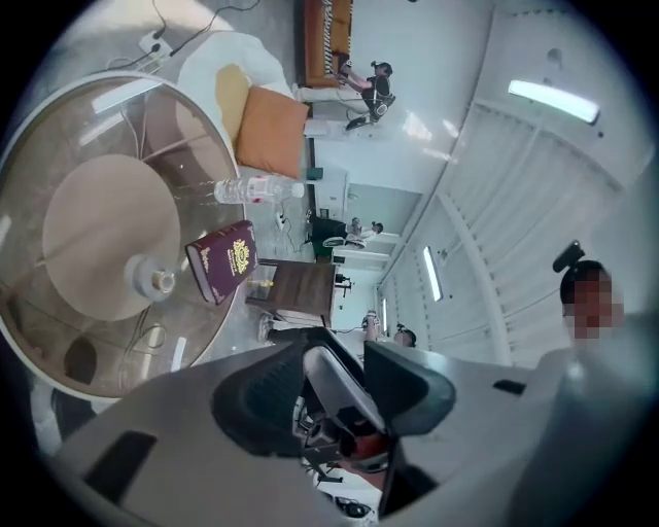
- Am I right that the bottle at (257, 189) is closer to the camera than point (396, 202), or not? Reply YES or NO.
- YES.
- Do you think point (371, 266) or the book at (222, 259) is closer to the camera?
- The book at (222, 259).
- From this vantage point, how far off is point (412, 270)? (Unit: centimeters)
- 413.8 cm.
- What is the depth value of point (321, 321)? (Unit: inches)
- 61.0 in.
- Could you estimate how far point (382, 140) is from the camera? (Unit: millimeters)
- 2305 mm.
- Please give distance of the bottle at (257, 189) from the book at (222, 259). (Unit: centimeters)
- 19.4 cm.
